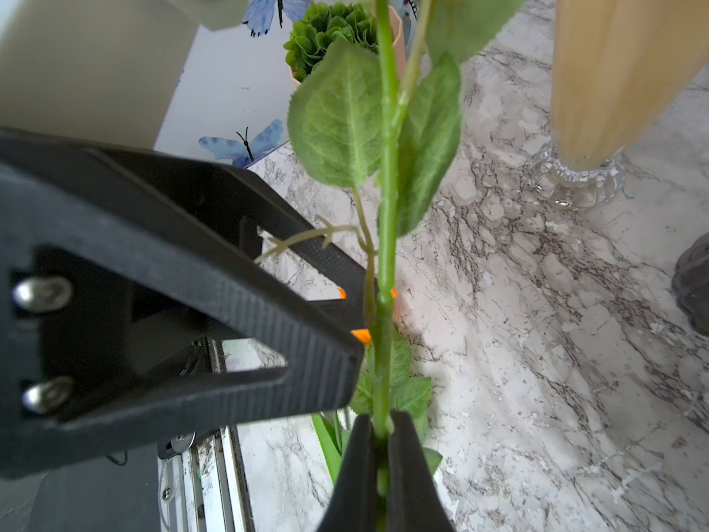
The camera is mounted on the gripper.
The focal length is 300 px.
Which sits closer to the camera, point [344, 469] or point [621, 206], in this frame? Answer: point [344, 469]
depth of point [358, 422]
Measure in millimetres. Just the number. Answer: 89
Kindly provide the distance between point [358, 422] and point [606, 215]. Measure in millimetres. Just the number. Answer: 333
